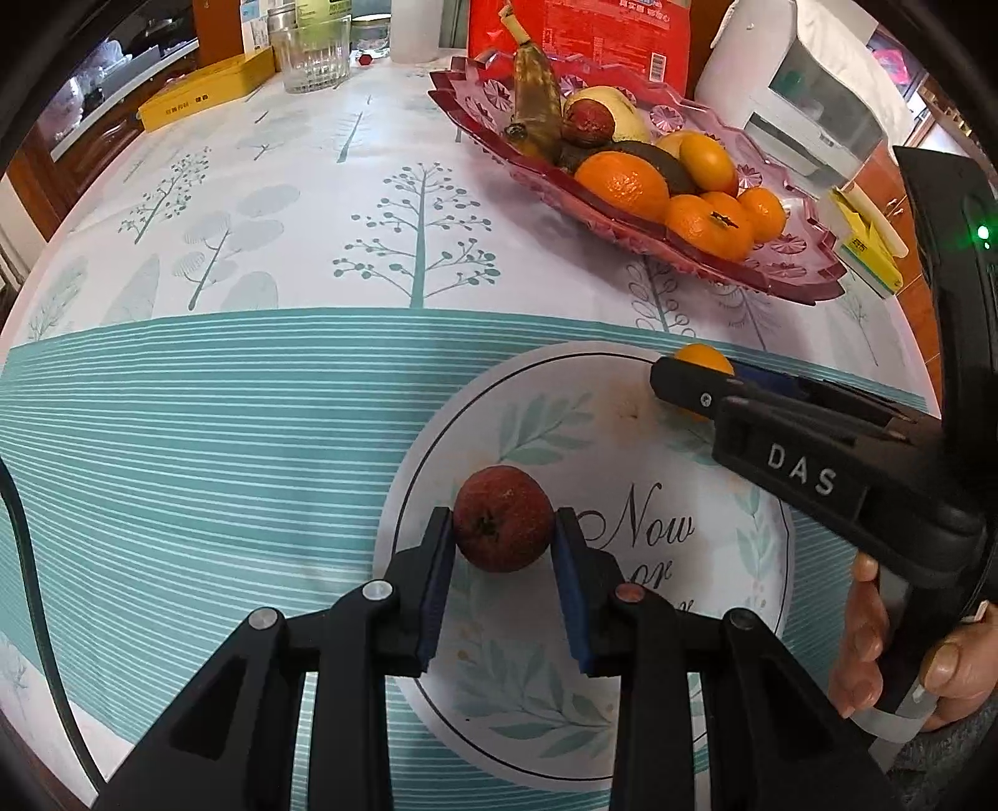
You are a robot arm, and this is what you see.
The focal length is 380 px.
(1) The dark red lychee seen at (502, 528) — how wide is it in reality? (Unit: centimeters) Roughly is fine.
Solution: 3 centimeters
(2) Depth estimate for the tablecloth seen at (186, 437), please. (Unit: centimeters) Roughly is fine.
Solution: 13 centimeters
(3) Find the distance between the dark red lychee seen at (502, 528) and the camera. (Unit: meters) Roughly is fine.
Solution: 0.11 meters
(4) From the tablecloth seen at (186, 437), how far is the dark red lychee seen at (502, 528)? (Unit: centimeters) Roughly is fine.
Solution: 14 centimeters
